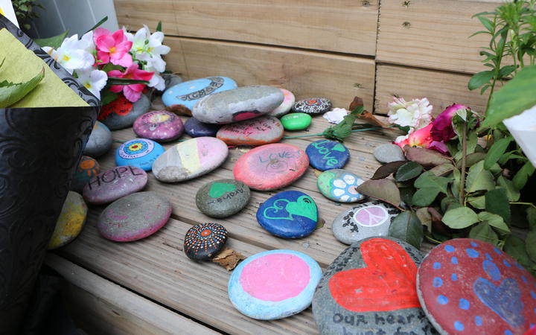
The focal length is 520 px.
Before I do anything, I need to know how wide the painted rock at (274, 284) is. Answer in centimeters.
10.2 centimeters
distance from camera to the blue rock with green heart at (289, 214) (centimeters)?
63.1 centimeters
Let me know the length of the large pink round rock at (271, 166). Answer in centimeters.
10.4 centimeters
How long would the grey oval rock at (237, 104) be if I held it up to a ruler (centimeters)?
13.9 centimeters
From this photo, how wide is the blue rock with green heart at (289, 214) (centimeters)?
7.4 centimeters
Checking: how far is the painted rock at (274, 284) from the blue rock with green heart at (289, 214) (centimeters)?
10.3 centimeters
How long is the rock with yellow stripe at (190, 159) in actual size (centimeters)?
11.1 centimeters
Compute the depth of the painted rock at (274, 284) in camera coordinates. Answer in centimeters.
55.7 centimeters
